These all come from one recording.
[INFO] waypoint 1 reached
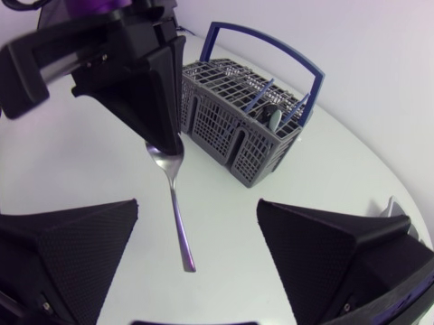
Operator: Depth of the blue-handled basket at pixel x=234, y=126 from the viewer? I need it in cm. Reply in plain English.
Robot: Its depth is about 30.2 cm.
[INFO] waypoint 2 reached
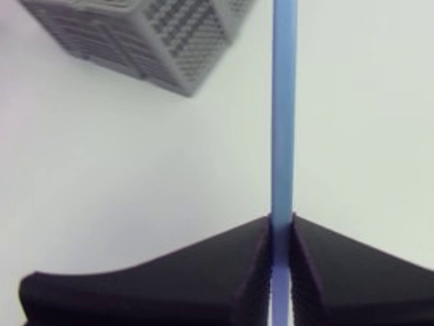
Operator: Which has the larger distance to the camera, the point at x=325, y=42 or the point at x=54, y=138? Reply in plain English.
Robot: That would be the point at x=54, y=138.
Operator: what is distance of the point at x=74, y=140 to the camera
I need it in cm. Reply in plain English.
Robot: 35.5 cm.
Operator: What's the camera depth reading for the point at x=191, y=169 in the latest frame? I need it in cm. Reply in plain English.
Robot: 29.5 cm, roughly.
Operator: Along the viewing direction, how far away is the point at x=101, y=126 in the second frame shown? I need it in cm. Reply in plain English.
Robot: Somewhere near 34.8 cm.
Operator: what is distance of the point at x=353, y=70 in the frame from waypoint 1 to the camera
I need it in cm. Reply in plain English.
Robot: I'd say 50.4 cm.
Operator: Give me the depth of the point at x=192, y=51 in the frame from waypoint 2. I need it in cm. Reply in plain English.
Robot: Looks like 28.8 cm.
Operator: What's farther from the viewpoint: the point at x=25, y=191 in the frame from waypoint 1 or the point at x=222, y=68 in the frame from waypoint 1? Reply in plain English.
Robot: The point at x=222, y=68 in the frame from waypoint 1 is more distant.
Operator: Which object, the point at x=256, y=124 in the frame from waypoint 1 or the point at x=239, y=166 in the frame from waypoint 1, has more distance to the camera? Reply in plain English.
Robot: I think the point at x=239, y=166 in the frame from waypoint 1.
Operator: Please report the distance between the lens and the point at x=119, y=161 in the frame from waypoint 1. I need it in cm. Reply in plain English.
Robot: It's roughly 32.1 cm from the lens.
